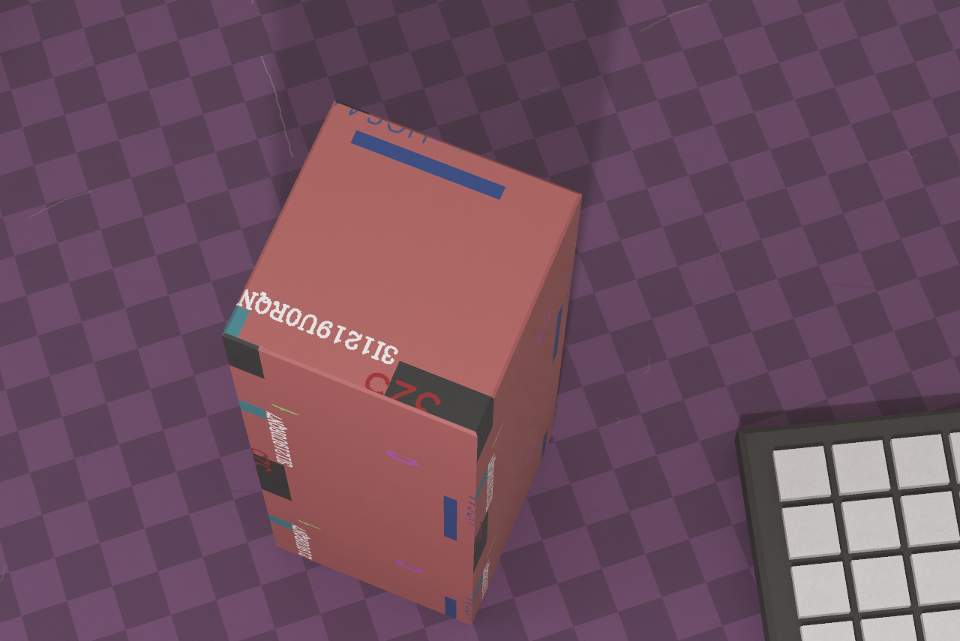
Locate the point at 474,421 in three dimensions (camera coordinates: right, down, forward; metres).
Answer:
(-0.001, 0.024, 0.578)

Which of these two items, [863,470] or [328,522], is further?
[863,470]

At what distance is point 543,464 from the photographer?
78.0 centimetres

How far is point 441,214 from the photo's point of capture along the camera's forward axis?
597 millimetres

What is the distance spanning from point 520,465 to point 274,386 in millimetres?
128

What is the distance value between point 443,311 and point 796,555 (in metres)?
0.21

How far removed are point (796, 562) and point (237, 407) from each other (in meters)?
0.19

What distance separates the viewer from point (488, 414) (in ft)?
1.91

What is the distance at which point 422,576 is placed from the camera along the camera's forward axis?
0.73 metres

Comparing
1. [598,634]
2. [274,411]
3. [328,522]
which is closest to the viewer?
[274,411]

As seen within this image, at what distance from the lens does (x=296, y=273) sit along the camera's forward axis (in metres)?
0.59

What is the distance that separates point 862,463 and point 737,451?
0.133 feet

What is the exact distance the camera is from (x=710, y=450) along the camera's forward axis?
78.3 centimetres

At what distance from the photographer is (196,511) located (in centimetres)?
77.4

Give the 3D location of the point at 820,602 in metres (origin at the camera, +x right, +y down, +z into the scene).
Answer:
(0.106, 0.088, 0.748)

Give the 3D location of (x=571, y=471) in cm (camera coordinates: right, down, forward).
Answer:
(3.0, 4.9, 78.0)

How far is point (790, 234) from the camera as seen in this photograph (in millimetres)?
810

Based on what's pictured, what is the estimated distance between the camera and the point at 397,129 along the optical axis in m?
0.60

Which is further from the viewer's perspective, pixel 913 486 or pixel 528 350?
pixel 913 486

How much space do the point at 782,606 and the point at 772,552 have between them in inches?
0.70

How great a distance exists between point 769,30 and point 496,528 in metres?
0.22

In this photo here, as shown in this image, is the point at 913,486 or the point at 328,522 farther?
the point at 913,486

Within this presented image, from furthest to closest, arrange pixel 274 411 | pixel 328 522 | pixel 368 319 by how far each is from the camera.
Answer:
1. pixel 328 522
2. pixel 274 411
3. pixel 368 319
